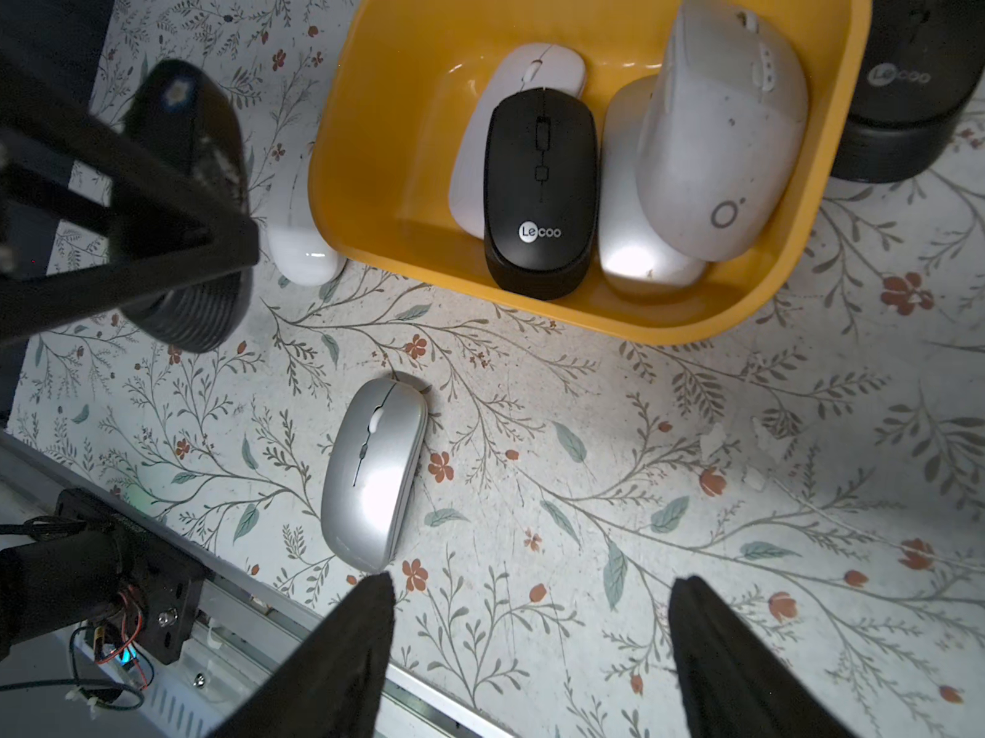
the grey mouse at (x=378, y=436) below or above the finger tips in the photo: above
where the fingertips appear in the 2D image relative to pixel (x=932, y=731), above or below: above
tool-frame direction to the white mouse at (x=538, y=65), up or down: up
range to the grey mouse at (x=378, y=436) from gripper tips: 0.185m
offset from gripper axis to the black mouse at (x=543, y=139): right: 0.001m, up: 0.088m
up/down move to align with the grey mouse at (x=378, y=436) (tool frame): down: 0.063m
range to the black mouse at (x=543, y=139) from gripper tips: 0.177m
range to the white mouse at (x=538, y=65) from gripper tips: 0.244m
